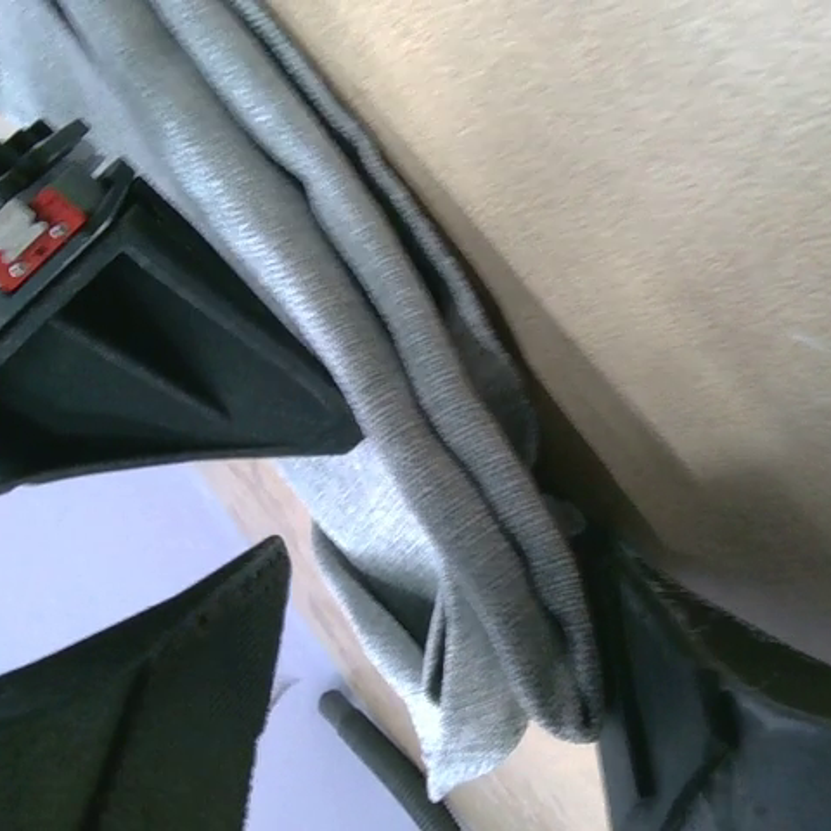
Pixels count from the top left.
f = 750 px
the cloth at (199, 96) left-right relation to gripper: Left.
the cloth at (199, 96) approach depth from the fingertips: 2.2 in.
